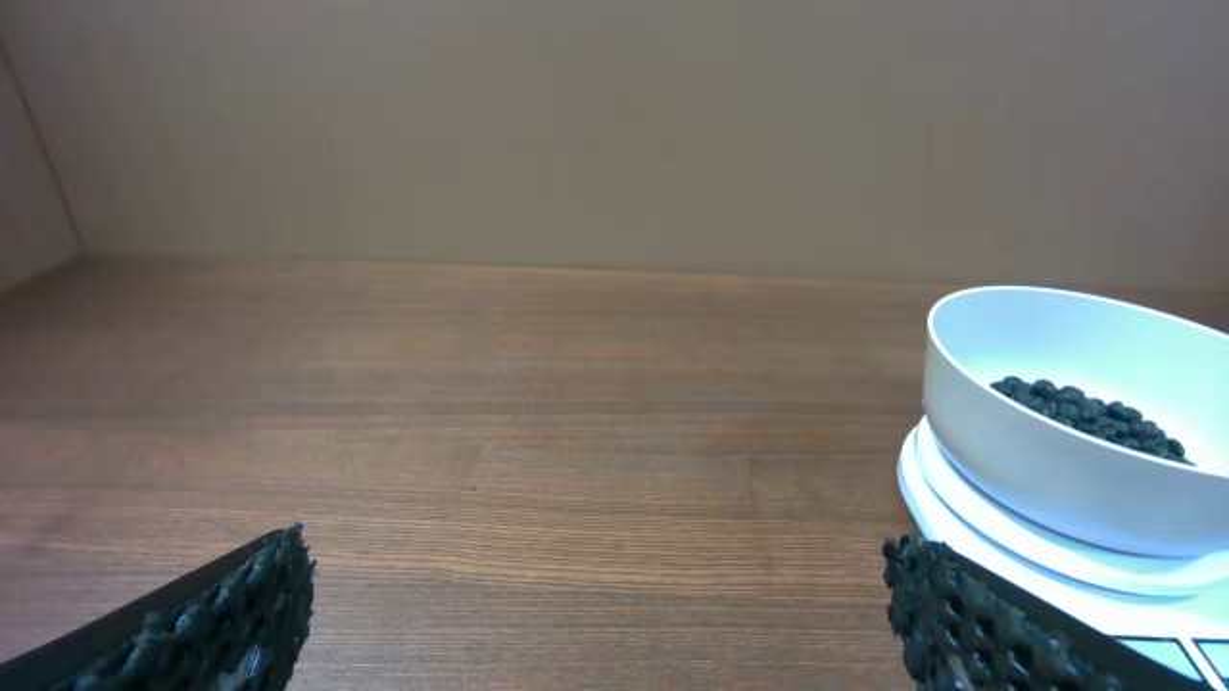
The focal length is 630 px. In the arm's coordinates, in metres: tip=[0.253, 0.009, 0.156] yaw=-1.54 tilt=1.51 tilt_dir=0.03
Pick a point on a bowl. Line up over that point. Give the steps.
Bowl: pixel (1133, 501)
Going straight down, the gripper lands: below the picture
Gap right in the picture ≈ 0.204 m
Gap up in the picture ≈ 0.112 m
Picture right, in the arm's axes = (cos(yaw), sin(yaw)) = (cos(-1.54), sin(-1.54)) = (0.031, -1.000)
Picture up, in the arm's axes = (-sin(yaw), cos(yaw)) = (1.000, 0.031)
Move = gap right * picture right + gap up * picture up = 0.204 * (0.031, -1.000) + 0.112 * (1.000, 0.031) = (0.118, -0.201) m
Target = tip + move = (0.253, 0.009) + (0.118, -0.201) = (0.371, -0.192) m
Distance to move = sqrt(0.118^2 + (-0.201)^2) = 0.233 m
Lined up before moving (within 0.02 m)? 0.233 >= 0.02, so no
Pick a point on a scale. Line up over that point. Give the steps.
Scale: pixel (1149, 601)
Going straight down, the gripper lands: below the picture
Gap right in the picture ≈ 0.235 m
Gap up in the picture ≈ 0.112 m
Picture right, in the arm's axes = (cos(yaw), sin(yaw)) = (cos(-1.54), sin(-1.54)) = (0.031, -1.000)
Picture up, in the arm's axes = (-sin(yaw), cos(yaw)) = (1.000, 0.031)
Move = gap right * picture right + gap up * picture up = 0.235 * (0.031, -1.000) + 0.112 * (1.000, 0.031) = (0.119, -0.232) m
Target = tip + move = (0.253, 0.009) + (0.119, -0.232) = (0.372, -0.223) m
Distance to move = sqrt(0.119^2 + (-0.232)^2) = 0.261 m
Lined up before moving (within 0.02 m)? 0.261 >= 0.02, so no
